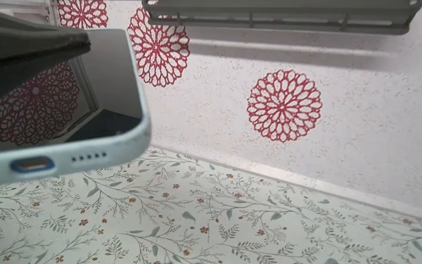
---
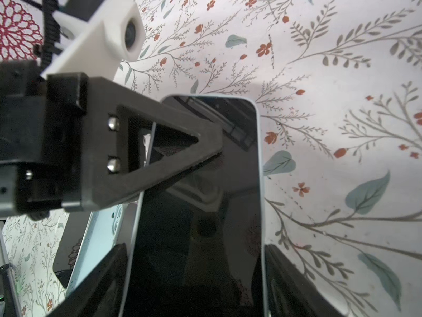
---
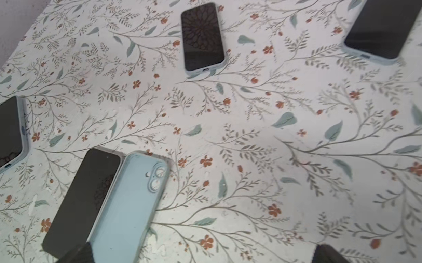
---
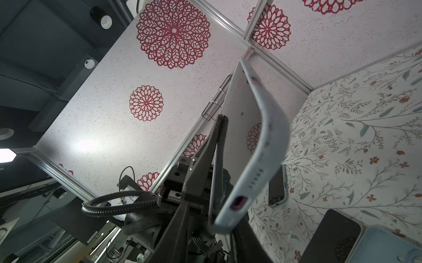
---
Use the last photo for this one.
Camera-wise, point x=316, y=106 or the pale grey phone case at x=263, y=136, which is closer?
The pale grey phone case at x=263, y=136 is closer to the camera.
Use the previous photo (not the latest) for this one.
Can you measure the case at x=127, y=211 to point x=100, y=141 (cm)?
Best guess: 12.7cm.
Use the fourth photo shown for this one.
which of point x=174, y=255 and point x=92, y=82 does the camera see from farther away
point x=92, y=82
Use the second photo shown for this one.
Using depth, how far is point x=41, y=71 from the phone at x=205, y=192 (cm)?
9.9cm or so.
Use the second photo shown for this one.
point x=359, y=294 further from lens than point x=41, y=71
Yep
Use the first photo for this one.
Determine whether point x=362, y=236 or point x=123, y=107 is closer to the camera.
Pretty sure it's point x=123, y=107.
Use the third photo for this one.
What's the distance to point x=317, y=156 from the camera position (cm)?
The camera is 29.3cm from point x=317, y=156.
